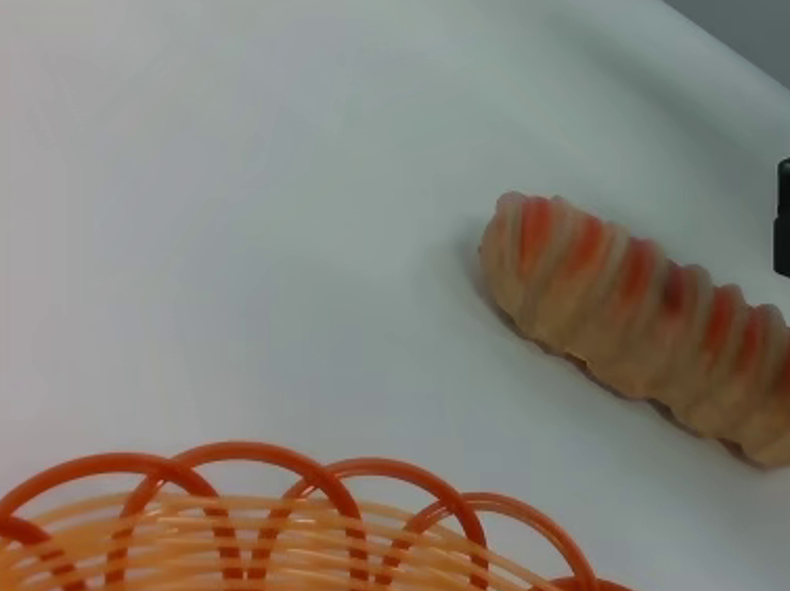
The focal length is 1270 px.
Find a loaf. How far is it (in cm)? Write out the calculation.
Position in the image: (667, 338)
Edge pixels: (627, 397), (695, 267)
Size in the image = √((695 - 627)² + (397 - 267)²) = 147 px
True size ≈ 4.8 cm
Depth = focal length · true size / size in the image = 1270 · 4.8 / 147 = 41.5 cm
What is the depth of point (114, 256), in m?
0.345
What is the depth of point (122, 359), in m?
0.317
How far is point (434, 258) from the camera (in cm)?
42.8
